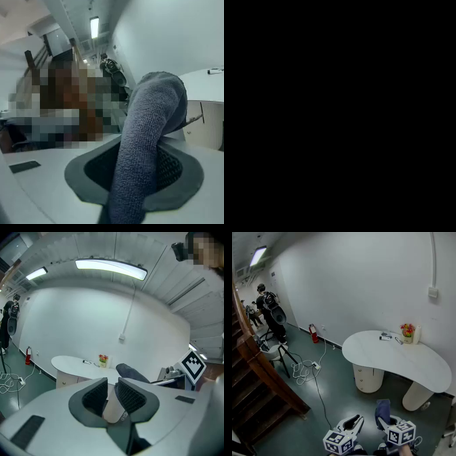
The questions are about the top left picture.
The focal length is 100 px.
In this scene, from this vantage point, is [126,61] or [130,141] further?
[126,61]

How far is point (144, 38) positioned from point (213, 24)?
1.25m

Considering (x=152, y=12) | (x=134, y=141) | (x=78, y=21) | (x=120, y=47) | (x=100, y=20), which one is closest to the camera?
(x=134, y=141)

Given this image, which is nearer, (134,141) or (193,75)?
(134,141)

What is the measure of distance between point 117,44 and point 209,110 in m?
3.25

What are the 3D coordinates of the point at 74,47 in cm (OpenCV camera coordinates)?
(-111.4, -166.1, 242.8)

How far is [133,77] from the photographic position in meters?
3.08

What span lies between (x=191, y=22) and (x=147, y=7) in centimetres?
77.7

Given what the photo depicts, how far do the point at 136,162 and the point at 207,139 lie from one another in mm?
996

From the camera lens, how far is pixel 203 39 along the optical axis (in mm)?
534

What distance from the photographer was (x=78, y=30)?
2.41 meters

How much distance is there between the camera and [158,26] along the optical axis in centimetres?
95.5

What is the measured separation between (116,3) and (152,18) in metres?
1.35

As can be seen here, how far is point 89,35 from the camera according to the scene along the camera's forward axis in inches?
115.67

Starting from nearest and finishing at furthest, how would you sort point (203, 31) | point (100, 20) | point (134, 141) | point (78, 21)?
point (134, 141) → point (203, 31) → point (78, 21) → point (100, 20)

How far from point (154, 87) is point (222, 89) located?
0.65 m

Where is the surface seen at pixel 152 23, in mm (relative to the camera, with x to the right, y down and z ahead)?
(523, -1252, 1025)

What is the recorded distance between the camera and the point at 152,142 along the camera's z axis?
0.08 metres

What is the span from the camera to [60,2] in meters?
1.02

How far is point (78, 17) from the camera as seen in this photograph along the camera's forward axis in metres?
1.79

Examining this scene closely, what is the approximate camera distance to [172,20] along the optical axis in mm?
705

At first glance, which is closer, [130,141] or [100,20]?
[130,141]

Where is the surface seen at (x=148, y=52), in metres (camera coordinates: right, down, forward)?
(0.640, -1.073, 1.558)
